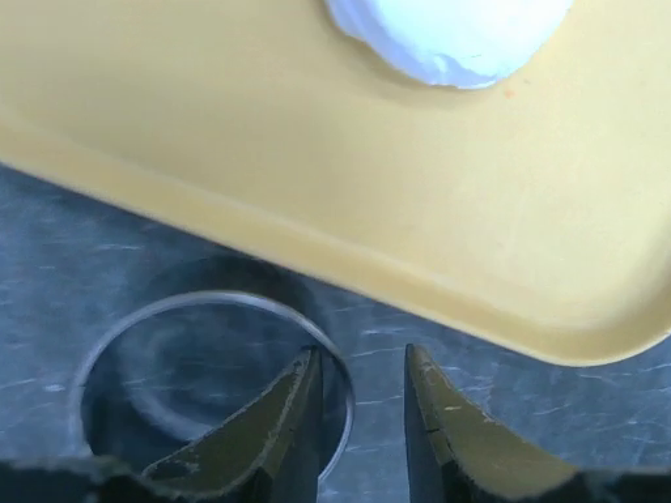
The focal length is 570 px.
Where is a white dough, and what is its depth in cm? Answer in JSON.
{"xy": [459, 26], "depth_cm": 12.6}
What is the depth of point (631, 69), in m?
0.15
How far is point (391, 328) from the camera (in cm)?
17.8
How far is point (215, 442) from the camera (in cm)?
8.6
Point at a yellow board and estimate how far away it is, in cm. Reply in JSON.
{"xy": [535, 208], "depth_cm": 16.0}
